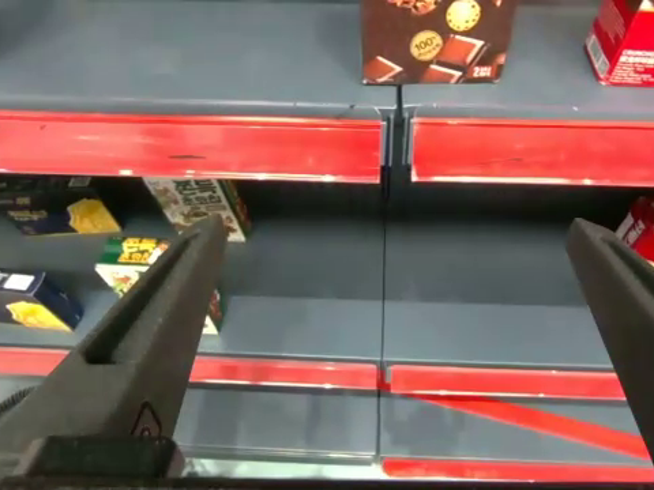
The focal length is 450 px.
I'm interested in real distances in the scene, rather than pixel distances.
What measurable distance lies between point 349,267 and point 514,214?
0.303 meters

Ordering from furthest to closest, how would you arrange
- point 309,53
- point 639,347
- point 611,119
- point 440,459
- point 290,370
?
1. point 440,459
2. point 290,370
3. point 309,53
4. point 611,119
5. point 639,347

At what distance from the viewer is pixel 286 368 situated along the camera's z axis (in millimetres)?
622

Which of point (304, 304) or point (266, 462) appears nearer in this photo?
point (304, 304)

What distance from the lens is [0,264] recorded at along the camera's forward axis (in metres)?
0.749

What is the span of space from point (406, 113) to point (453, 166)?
0.046 m

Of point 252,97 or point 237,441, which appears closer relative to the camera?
point 252,97

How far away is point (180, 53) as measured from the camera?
1.073 ft

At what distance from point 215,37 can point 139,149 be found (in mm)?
107

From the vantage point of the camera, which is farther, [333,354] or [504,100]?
[333,354]

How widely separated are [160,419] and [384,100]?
0.808 ft

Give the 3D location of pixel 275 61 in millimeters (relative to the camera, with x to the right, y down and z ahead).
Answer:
(-36, -129, 317)

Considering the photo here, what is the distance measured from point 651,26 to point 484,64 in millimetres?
98

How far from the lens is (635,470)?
2.745ft

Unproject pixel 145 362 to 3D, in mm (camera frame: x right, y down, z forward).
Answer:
(-32, 21, 83)

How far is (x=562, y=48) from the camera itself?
31.0cm

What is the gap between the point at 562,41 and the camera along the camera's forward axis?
0.316 metres

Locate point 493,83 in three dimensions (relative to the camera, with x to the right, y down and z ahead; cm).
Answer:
(11.2, -10.9, 29.0)

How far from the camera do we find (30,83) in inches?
12.24

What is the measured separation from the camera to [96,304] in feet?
2.263

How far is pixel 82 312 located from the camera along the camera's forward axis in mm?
685

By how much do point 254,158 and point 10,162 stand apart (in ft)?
0.547

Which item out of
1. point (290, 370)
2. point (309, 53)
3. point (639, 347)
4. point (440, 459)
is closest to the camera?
point (639, 347)
